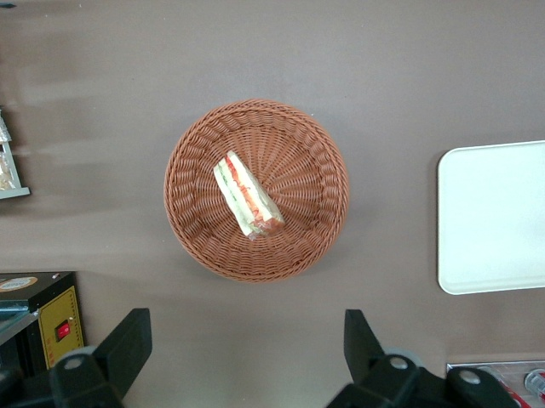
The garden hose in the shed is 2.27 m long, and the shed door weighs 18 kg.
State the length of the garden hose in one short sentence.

The garden hose is 2.27 m long.

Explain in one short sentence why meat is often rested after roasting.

Resting helps the meat keep its juices when it is cut.

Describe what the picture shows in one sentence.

A wrapped sandwich lies in a round brown wicker basket on a grey surface, with a white tray to the right and a black gripper at the bottom.

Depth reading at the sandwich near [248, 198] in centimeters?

47.7

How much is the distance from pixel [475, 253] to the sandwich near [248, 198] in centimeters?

42.8

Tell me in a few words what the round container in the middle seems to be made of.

Woven brown wicker

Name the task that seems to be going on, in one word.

Transferring

